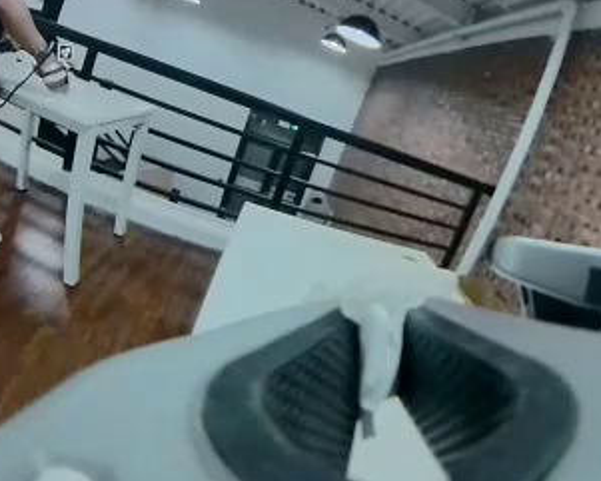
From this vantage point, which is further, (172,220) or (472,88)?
(472,88)

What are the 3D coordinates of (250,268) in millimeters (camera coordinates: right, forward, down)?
(-96, 604, 55)

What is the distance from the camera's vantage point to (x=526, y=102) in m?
1.67

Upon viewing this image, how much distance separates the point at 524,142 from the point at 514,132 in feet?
0.97

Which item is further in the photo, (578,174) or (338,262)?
(578,174)

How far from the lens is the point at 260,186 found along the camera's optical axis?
5855 mm

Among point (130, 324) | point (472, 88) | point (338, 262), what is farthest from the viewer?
point (472, 88)

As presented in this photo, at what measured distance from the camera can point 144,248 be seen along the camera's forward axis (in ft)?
5.42

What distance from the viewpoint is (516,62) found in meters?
1.76

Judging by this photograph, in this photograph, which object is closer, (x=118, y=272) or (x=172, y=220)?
(x=118, y=272)

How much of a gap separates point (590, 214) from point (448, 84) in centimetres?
223.0

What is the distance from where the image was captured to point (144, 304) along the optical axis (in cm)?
133.8

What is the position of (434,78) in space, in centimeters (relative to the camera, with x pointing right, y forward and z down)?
(159.9, 300.3, -191.3)

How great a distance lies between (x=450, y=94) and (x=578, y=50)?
1572 millimetres

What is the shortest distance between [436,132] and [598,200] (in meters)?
1.99

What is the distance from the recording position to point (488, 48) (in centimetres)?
209.5

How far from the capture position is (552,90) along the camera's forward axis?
1.37 metres

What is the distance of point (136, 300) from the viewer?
1.34 m

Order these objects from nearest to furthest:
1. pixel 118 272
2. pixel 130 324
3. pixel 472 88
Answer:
pixel 130 324
pixel 118 272
pixel 472 88

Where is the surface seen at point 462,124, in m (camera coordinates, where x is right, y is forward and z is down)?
(1.535, 2.425, -1.050)

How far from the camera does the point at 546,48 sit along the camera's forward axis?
1450mm

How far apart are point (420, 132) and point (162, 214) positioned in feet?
9.28

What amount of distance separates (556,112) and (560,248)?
2089 millimetres
